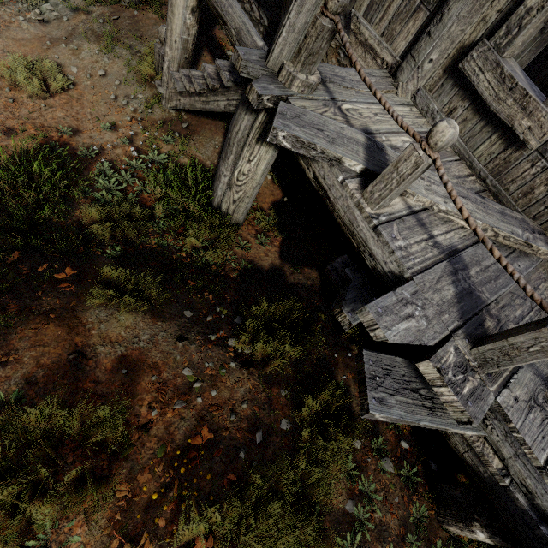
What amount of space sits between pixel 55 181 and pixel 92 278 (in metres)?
1.58

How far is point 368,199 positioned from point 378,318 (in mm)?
1092

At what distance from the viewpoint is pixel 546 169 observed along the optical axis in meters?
3.11

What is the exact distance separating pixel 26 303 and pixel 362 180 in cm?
339

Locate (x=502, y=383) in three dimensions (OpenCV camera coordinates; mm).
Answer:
(1749, 837, 2100)

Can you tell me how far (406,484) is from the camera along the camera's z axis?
9.68 ft

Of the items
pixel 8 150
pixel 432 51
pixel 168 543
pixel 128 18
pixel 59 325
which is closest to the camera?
pixel 168 543

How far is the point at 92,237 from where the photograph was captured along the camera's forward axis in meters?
3.69

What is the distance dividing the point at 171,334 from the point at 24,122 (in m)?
4.40

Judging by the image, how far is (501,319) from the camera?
244 centimetres

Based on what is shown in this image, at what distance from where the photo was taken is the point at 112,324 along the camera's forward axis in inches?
108

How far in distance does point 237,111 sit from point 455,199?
2609 millimetres

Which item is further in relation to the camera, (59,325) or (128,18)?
(128,18)

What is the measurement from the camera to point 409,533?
2691 mm

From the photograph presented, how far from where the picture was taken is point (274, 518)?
2154 millimetres

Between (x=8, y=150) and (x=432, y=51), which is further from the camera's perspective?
(x=8, y=150)

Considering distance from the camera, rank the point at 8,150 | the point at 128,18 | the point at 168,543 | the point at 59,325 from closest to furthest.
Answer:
the point at 168,543 < the point at 59,325 < the point at 8,150 < the point at 128,18

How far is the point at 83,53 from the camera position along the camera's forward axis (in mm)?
5062

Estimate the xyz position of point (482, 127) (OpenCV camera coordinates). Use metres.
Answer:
(2.63, -1.85, 3.46)

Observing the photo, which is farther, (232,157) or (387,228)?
(232,157)

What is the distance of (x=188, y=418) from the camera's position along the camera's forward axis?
2.53m

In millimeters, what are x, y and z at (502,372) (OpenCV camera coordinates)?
(1792, 770, 2152)

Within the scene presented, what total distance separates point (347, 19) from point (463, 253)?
419 centimetres
